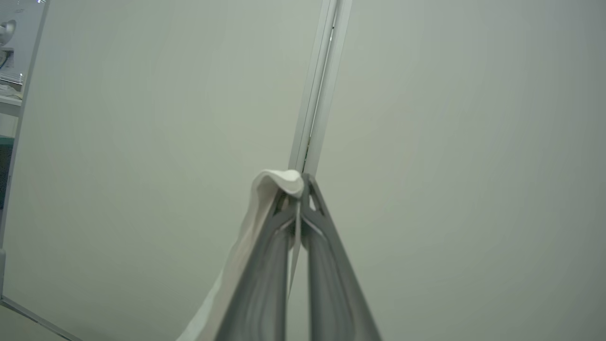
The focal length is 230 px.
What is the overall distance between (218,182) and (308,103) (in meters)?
0.312

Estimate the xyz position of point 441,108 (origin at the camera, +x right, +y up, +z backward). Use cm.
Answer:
(32.1, 13.7, -52.6)

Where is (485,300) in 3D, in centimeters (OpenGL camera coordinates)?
(40.0, -28.9, -48.3)

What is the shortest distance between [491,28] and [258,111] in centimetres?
58.2

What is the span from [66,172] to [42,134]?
0.568ft

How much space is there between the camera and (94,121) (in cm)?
69.2

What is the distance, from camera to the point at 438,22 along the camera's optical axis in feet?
1.765

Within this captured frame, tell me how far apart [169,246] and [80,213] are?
1.088 ft

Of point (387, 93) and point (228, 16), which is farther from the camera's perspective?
point (228, 16)

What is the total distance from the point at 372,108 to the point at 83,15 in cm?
93.1

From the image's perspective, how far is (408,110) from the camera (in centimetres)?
54.2

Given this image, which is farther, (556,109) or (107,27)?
(107,27)

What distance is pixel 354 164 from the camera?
56.2cm

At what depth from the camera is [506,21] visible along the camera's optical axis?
1.648ft

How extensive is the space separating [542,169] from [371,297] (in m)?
0.461

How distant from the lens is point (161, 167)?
25.44 inches

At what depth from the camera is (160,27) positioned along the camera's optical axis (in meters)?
0.646

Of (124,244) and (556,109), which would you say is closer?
(556,109)

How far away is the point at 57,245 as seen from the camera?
70.0cm

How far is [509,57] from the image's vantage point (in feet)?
1.630

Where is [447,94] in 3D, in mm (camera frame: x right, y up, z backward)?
(334, 169, -524)
